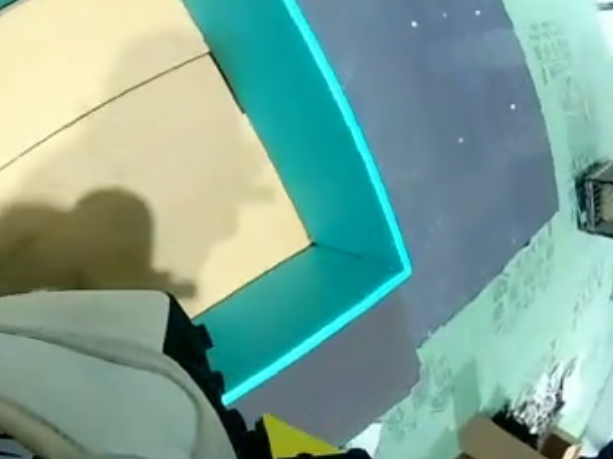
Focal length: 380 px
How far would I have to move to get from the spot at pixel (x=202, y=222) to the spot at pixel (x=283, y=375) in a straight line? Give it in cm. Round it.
19
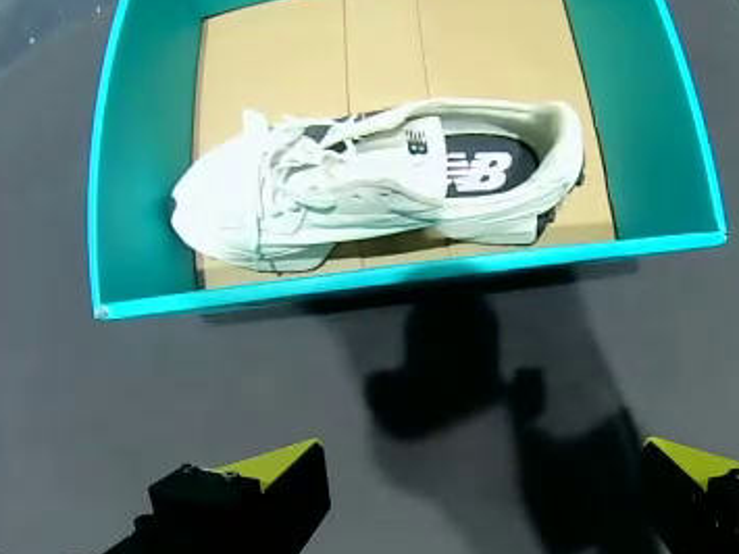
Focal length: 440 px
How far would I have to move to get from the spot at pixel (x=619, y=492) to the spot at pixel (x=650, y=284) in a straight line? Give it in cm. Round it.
19
